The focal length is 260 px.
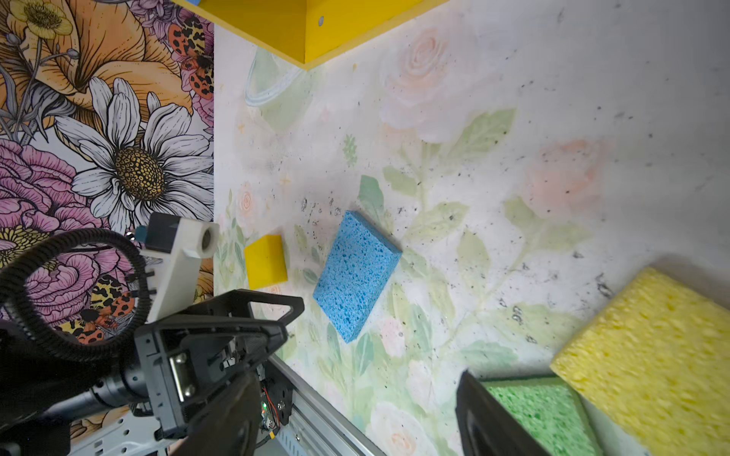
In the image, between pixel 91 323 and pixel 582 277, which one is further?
pixel 91 323

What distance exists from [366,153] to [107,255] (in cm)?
59.2

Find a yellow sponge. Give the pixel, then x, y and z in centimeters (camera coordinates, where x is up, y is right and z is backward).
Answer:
[651, 355], at (-5.5, 15.3, -13.2)

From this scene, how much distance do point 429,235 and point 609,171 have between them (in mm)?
121

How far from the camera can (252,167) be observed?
461 mm

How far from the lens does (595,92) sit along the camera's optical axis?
15.3 centimetres

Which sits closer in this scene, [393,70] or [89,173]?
[393,70]

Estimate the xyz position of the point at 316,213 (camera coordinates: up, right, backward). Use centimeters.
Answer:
(3.4, -5.6, -34.2)

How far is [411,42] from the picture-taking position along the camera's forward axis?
234 millimetres

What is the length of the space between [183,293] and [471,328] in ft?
0.820

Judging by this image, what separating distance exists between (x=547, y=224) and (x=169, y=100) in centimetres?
71.8

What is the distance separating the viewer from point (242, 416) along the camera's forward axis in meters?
0.076

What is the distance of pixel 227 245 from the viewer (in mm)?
558

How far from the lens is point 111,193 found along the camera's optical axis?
51.4 centimetres

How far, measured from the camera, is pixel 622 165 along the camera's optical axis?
14.7 centimetres

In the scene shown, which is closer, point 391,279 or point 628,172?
point 628,172

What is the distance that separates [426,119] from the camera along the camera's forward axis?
0.746 feet

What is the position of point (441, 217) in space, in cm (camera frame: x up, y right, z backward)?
(2.0, 7.3, -22.2)
